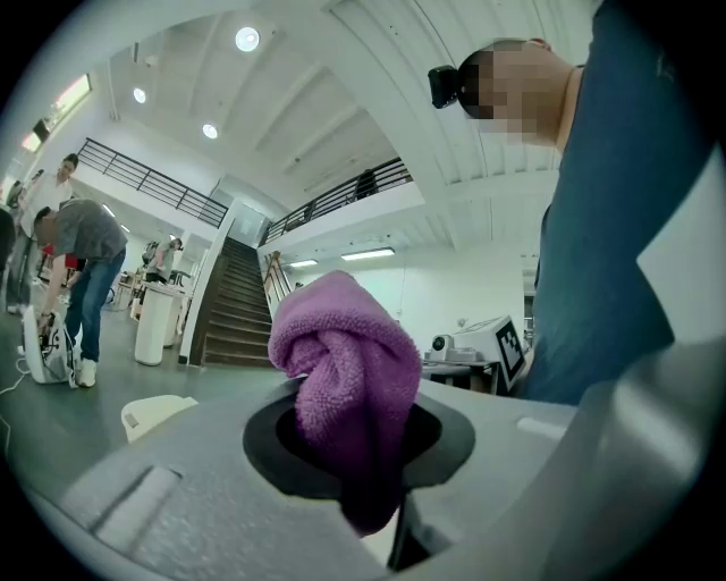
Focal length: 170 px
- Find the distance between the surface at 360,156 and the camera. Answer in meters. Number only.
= 4.60
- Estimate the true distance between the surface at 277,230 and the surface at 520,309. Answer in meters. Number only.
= 6.12
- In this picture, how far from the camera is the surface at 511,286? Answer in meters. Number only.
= 1.94
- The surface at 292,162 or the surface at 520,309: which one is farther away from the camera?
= surface at 292,162
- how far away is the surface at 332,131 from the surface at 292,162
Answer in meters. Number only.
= 2.10
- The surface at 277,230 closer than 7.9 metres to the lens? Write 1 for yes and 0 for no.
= 1
